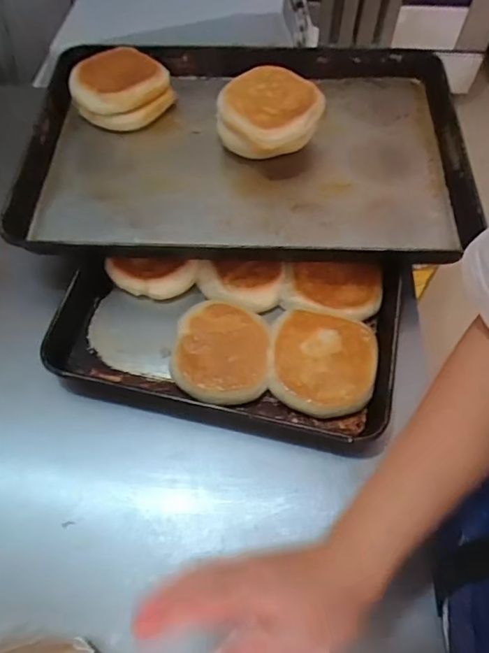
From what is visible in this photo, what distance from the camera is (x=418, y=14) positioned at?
165.7cm

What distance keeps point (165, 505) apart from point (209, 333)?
0.203 meters

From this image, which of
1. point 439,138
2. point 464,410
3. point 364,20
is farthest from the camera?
point 364,20

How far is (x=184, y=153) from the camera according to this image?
738 mm

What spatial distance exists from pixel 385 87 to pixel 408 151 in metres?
0.135

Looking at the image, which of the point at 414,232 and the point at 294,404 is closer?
the point at 294,404

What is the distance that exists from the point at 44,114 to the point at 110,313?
0.335m

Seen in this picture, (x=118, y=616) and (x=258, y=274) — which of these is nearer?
(x=118, y=616)

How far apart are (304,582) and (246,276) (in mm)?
393

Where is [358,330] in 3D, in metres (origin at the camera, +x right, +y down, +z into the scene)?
(0.140, 0.005, 0.598)

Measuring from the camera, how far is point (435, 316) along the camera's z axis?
666mm

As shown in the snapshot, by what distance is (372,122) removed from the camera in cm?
75.5

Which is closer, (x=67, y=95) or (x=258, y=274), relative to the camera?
(x=258, y=274)

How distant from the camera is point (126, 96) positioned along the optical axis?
2.364 ft

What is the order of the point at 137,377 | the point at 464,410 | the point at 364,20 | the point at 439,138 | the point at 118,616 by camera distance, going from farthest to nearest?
the point at 364,20
the point at 439,138
the point at 137,377
the point at 118,616
the point at 464,410

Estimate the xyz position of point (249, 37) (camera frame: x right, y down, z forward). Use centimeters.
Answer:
(1.1, -59.1, 100.0)

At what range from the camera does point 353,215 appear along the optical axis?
668mm

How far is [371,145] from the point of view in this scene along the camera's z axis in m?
0.721

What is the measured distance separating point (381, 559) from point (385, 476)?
0.192 feet

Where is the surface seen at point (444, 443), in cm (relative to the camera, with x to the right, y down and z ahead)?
(14.6, 8.6, 35.7)

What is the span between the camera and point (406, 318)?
656 millimetres

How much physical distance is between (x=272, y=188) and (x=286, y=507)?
42.6 cm

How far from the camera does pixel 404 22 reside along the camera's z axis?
5.489 feet
